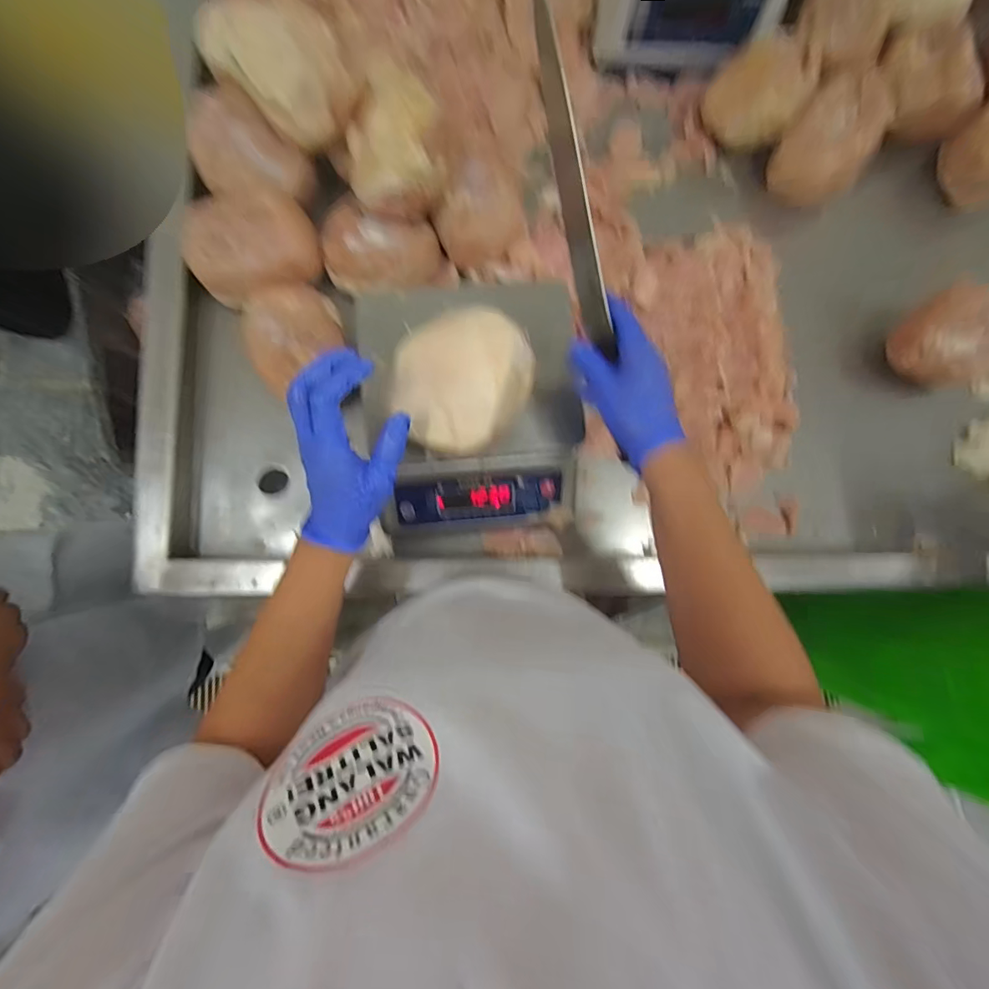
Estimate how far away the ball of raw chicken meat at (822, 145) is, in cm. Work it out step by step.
Opposite edges: (877, 68), (779, 200)
True span ≈ 21.8 cm
Span in pixels = √((877 - 779)² + (200 - 68)²) = 164 px
Focal length ≈ 470 px
Depth = focal length × true span / span in pixels = 470 × 21.8 / 164 = 62.5 cm
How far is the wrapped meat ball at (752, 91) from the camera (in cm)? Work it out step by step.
Opposite edges: (802, 39), (717, 144)
True span ≈ 17.9 cm
Span in pixels = √((802 - 717)² + (144 - 39)²) = 135 px
Depth = focal length × true span / span in pixels = 470 × 17.9 / 135 = 62.3 cm
